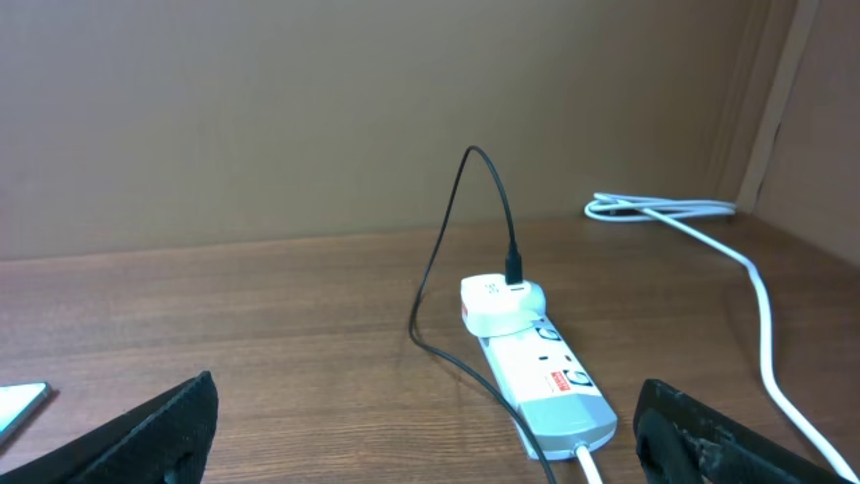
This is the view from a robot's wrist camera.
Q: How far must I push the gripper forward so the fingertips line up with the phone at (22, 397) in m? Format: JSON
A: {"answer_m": 0.195}
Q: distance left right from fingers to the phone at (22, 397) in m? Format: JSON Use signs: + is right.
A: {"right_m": -0.332}
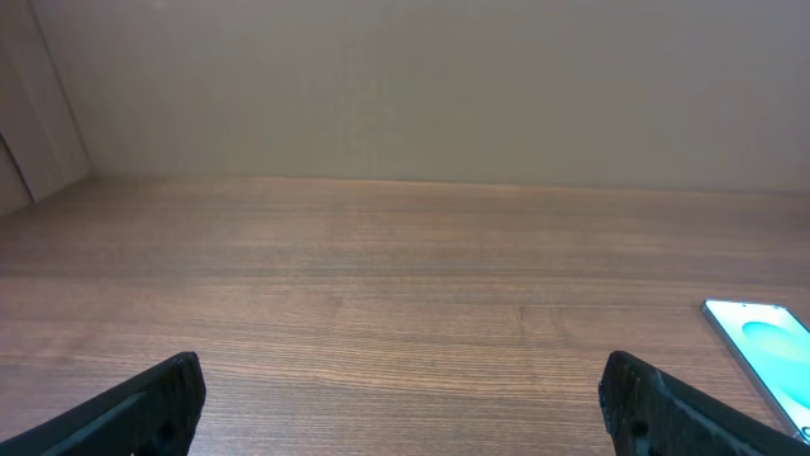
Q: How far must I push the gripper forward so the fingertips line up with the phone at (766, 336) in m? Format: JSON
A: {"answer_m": 0.193}
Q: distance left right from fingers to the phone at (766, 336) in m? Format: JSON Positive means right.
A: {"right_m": 0.299}
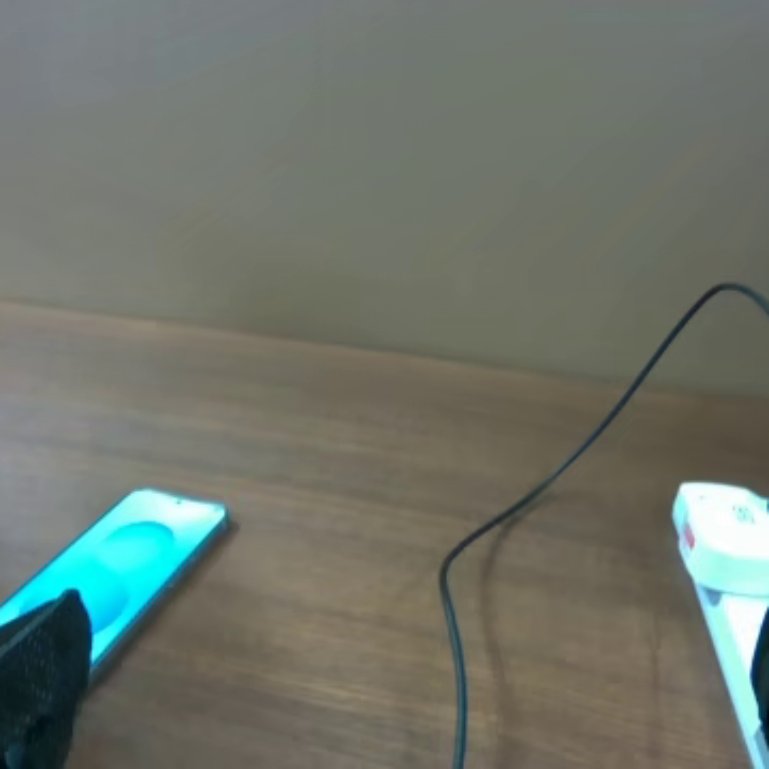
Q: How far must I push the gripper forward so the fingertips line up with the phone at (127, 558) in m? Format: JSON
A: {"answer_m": 0.228}
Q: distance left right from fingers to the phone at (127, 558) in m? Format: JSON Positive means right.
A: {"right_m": -0.162}
